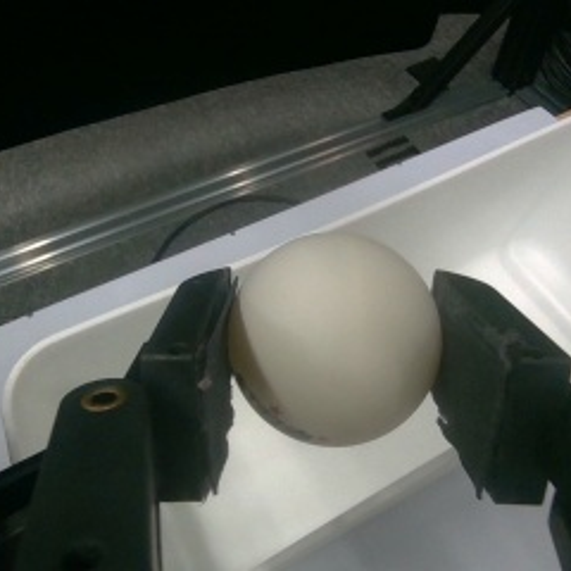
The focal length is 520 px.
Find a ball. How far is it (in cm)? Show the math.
Pixel: (334, 331)
Endpoints: (229, 339), (438, 339)
Apparent size = 438 - 229 = 209 px
Real size: about 3.9 cm
Distance from the camera = focal length * real size / apparent size = 520 * 3.9 / 209 = 9.7 cm
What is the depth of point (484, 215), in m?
0.266
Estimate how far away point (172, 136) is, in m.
1.309
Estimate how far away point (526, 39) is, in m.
1.209
